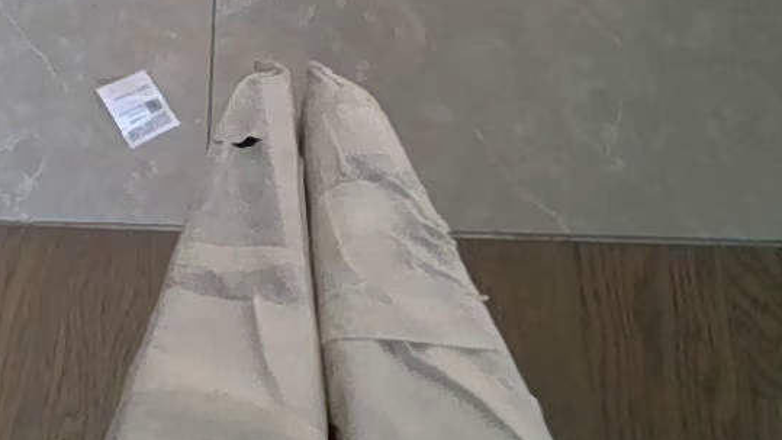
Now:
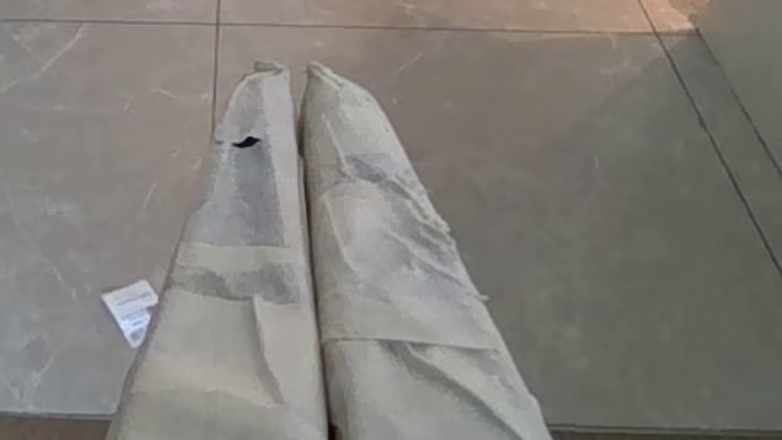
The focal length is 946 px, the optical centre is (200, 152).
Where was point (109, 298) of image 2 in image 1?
[105, 91]
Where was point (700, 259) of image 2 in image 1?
[760, 46]
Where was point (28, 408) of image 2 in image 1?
[20, 216]
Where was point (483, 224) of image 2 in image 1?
[522, 4]
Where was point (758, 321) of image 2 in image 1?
out of view
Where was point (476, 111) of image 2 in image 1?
out of view
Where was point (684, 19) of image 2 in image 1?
out of view
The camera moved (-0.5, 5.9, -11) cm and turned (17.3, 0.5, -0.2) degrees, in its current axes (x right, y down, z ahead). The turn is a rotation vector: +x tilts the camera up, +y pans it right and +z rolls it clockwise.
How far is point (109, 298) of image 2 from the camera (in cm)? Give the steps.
Match in image 1: (105, 91)
Lens distortion: small
With the camera's turn undone = (105, 91) rotated by (-17.3, -0.5, 0.2) degrees = (94, 381)
Parallax in y = 381 - 298 = 83 px
Pixels from centre = 381 - 152 = 229 px
Depth = (focal length * move down - pixels from centre * move ahead) / parallax = (946 * 5.9 - 229 * (-11)) / 83 = (5581.4 - (-2519)) / 83 = 8100.4 / 83 = 97.6 cm
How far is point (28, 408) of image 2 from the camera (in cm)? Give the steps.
Match in image 1: (20, 216)
Lens distortion: small
With the camera's turn undone = (20, 216) rotated by (-17.3, -0.5, 0.2) degrees = (-2, 518)
Parallax in y = 518 - 408 = 110 px
Pixels from centre = 518 - 152 = 366 px
Depth = (focal length * move down - pixels from centre * move ahead) / parallax = (946 * 5.9 - 366 * (-11)) / 110 = (5581.4 - (-4026)) / 110 = 9607.4 / 110 = 87.3 cm
